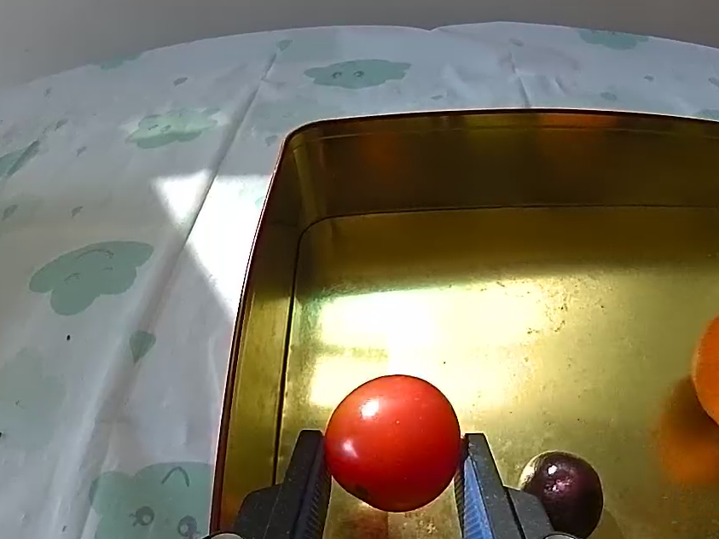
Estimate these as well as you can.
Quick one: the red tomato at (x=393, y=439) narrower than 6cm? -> yes
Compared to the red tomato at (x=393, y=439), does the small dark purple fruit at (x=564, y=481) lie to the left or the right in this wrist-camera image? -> right
